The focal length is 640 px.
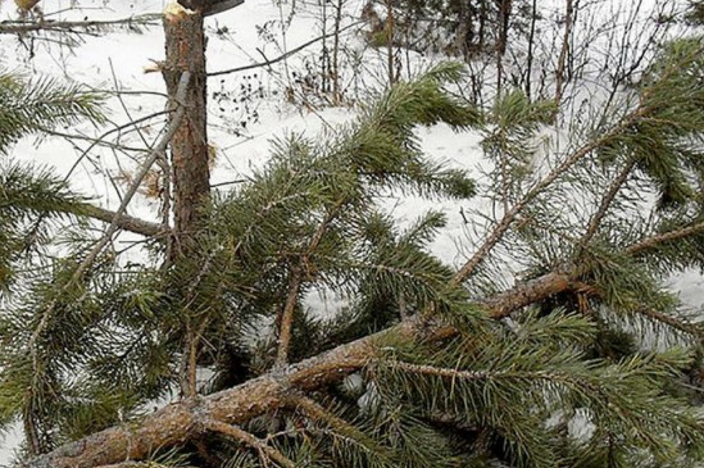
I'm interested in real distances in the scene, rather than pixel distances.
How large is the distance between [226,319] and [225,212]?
0.65ft

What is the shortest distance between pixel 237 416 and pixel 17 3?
1003 millimetres

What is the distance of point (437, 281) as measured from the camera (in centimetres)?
105

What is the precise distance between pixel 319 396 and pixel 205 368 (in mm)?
520

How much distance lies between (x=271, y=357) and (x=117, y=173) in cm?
183

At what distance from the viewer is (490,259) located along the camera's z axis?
1.29 m

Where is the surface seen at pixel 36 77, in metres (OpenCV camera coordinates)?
(-1.99, -0.98, 3.92)

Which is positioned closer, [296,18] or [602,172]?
[602,172]

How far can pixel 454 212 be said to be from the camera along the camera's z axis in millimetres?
2476

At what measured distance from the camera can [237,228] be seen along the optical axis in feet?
3.66

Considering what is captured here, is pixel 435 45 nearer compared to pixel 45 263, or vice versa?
pixel 45 263

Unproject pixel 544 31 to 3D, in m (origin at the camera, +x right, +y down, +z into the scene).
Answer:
(1.30, -1.37, 4.38)

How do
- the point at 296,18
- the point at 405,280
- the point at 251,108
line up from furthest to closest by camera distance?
1. the point at 296,18
2. the point at 251,108
3. the point at 405,280

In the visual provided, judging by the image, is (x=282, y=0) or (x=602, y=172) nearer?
(x=602, y=172)

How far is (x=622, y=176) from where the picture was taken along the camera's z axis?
4.21 feet

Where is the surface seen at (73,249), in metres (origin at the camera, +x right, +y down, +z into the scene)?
(-0.49, 0.03, 1.11)

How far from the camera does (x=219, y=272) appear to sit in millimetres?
1089

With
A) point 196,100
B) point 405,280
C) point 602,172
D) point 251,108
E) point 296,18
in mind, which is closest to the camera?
point 405,280

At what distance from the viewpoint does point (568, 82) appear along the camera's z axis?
11.8ft

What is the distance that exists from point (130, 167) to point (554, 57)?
111 inches

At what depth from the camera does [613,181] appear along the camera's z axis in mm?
1312

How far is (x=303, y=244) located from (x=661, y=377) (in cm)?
79

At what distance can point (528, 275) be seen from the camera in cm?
146
